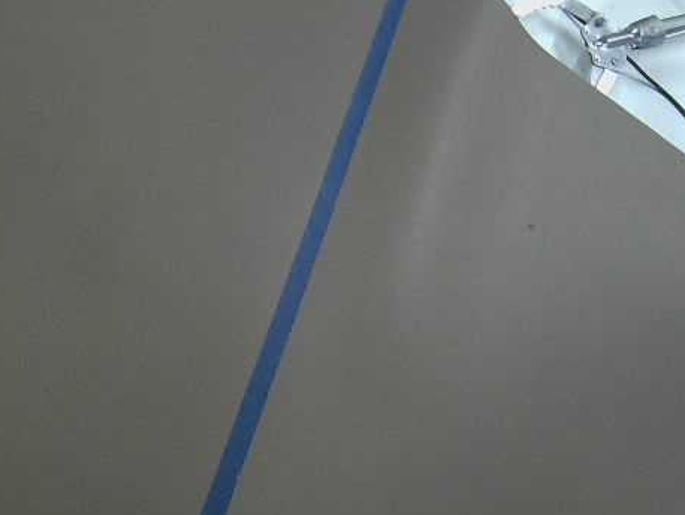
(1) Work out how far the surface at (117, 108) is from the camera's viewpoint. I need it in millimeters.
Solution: 294
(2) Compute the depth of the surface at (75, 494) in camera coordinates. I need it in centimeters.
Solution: 24.9
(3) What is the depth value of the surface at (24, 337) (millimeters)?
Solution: 254
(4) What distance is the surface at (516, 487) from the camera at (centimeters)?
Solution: 35.1
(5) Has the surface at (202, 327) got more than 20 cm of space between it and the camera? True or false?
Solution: True.
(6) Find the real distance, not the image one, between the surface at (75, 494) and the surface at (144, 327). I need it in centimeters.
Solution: 6.9
